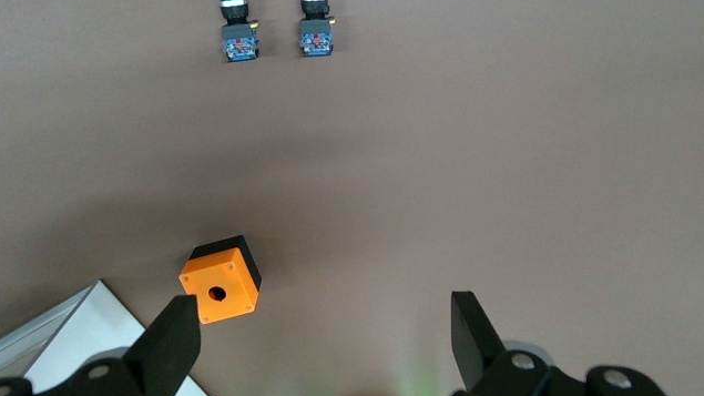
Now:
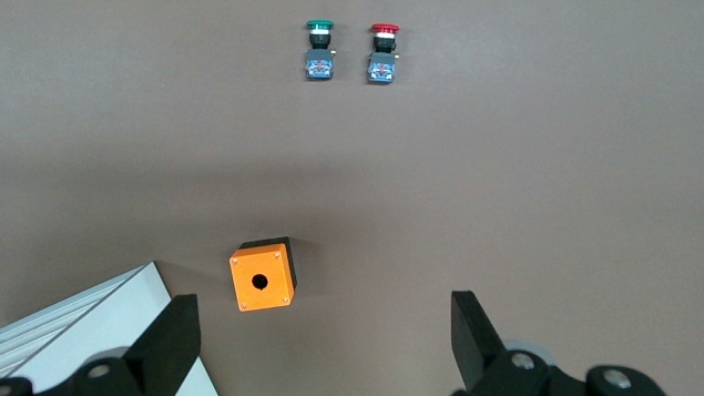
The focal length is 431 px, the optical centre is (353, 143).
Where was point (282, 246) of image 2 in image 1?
[236, 252]
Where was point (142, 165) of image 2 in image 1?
[59, 183]
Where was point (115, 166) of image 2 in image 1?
[28, 188]
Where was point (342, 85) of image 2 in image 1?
[271, 62]
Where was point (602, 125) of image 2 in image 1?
[582, 71]
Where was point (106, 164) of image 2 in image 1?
[16, 187]
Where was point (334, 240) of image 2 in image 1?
[293, 231]
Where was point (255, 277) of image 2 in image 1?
[211, 290]
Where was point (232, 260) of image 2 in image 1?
[182, 276]
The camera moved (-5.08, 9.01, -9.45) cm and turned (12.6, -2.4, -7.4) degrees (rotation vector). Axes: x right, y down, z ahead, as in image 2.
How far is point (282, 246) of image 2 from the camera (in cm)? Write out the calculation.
In image 1: (236, 252)
Lens distortion: small
Without the rotation = (236, 252) rotated by (-12.6, 2.4, 7.4) degrees = (226, 342)
Shift in y = 342 − 246 = 96 px
Pixels from centre = 342 − 143 = 199 px
Depth = (focal length × move down − pixels from centre × move ahead) / shift = (431 × 9.01 − 199 × (-9.45)) / 96 = (3883.31 − (-1880.55)) / 96 = 5763.86 / 96 = 60.0 cm
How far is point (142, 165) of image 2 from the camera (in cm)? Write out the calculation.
In image 1: (59, 183)
Lens distortion: small
Without the rotation = (59, 183) rotated by (-12.6, 2.4, 7.4) degrees = (66, 241)
Shift in x = 66 − 142 = -76 px
Pixels from centre = 66 − 353 = -287 px
Depth = (focal length × move right − pixels from centre × move ahead) / shift = (431 × (-5.08) − (-287) × (-9.45)) / (-76) = (-2189.48 − 2712.15) / (-76) = -4901.63 / (-76) = 64.5 cm
